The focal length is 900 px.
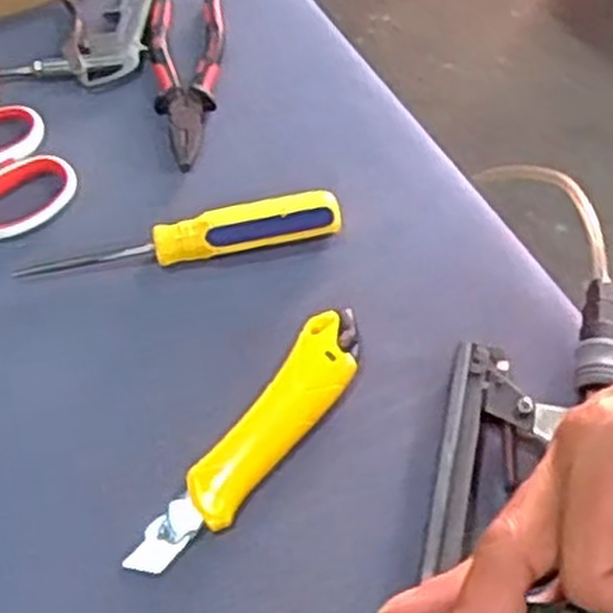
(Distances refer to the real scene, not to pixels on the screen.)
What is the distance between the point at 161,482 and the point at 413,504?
0.135 meters

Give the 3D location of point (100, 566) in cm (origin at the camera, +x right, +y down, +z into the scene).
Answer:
(-10.8, 13.5, 48.5)

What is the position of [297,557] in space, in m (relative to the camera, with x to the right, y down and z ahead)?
(-0.005, 0.126, 0.473)

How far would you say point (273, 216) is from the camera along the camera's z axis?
0.540m

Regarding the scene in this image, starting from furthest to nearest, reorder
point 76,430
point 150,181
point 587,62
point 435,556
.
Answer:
point 587,62
point 150,181
point 76,430
point 435,556

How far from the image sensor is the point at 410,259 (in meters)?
0.568

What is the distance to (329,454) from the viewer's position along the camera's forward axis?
0.497 meters

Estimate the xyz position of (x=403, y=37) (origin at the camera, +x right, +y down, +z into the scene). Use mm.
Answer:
(177, -489, 1614)

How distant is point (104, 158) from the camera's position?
1.903 ft

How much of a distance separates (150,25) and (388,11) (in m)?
1.104

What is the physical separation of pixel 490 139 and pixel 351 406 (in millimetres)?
1053

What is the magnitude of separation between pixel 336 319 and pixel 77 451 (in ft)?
0.530

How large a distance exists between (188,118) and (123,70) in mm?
64

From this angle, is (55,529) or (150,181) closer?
(55,529)

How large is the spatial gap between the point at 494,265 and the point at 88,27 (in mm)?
337

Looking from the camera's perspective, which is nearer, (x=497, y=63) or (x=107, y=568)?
(x=107, y=568)

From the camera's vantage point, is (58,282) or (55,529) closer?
(55,529)

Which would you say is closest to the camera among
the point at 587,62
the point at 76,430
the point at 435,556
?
the point at 435,556

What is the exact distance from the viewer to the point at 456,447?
48.5 cm

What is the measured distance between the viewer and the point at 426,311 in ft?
1.812

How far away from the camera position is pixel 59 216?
56.5cm

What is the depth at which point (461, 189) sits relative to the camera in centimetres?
59.0

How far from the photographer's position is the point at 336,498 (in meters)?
0.487
